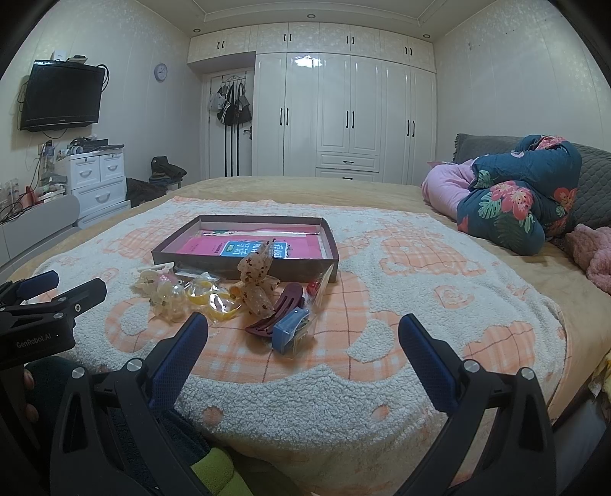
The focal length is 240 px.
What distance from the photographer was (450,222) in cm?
76.4

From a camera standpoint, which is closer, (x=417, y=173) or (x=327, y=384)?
(x=327, y=384)

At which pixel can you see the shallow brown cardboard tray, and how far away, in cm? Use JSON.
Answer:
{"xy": [185, 233], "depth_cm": 46.1}

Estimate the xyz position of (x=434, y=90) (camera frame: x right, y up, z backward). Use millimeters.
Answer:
(1743, 2137, -2194)

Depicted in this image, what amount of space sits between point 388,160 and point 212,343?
2.97 meters

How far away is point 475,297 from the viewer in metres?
0.29

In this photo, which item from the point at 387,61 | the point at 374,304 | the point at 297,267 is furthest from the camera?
the point at 387,61

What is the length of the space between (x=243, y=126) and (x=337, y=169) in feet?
5.14

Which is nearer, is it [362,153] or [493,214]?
[493,214]

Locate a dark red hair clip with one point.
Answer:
(276, 309)

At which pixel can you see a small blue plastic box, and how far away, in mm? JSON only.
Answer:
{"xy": [290, 332], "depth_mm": 199}

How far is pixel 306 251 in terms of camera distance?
0.45 meters

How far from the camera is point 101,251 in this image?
1.292ft

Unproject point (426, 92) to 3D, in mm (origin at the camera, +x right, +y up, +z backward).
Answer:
(1609, 2078, -2230)

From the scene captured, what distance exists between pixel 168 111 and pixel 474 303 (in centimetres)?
321.9

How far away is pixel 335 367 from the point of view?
7.70 inches

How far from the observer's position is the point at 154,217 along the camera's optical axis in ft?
2.07

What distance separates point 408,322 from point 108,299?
0.37m

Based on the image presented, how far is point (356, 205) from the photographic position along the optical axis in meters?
0.89

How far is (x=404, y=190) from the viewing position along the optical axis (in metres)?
1.56
